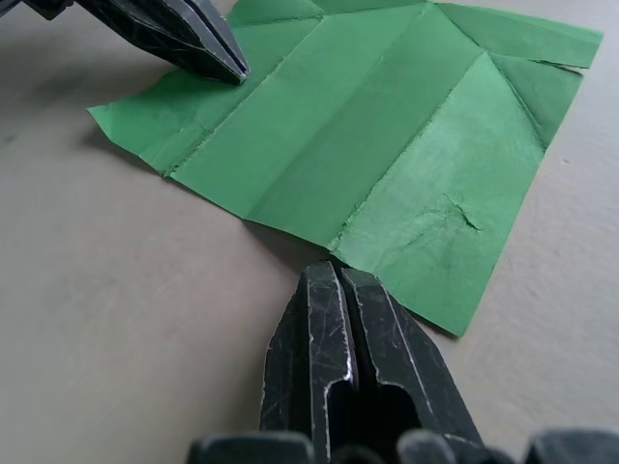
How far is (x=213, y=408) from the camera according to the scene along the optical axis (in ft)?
0.31

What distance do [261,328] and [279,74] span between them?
103 mm

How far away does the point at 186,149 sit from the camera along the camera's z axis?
14.1 cm

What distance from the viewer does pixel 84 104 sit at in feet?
0.52

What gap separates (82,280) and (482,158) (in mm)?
132

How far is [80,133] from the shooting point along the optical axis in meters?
0.15

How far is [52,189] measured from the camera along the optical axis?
0.448ft

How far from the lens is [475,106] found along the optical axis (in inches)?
5.19

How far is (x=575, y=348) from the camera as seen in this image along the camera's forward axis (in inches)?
3.61

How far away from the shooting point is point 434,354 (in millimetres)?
64

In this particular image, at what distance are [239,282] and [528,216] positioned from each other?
87 millimetres

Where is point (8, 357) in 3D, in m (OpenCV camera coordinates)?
(-0.086, 0.037, 0.106)

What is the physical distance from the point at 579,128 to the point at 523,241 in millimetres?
48

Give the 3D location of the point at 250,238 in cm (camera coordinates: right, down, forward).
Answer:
(-1.9, 0.3, 12.0)

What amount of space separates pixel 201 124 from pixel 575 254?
0.13m

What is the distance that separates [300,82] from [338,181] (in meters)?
0.05

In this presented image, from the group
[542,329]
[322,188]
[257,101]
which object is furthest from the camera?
[257,101]

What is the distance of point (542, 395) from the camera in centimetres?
8.7

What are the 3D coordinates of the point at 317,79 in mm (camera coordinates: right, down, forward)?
(3, -59, 150)

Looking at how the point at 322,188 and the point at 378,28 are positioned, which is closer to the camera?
the point at 322,188

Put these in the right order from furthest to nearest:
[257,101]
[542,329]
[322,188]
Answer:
1. [257,101]
2. [322,188]
3. [542,329]

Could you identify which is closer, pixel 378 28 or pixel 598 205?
pixel 598 205

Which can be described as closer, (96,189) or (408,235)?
(408,235)
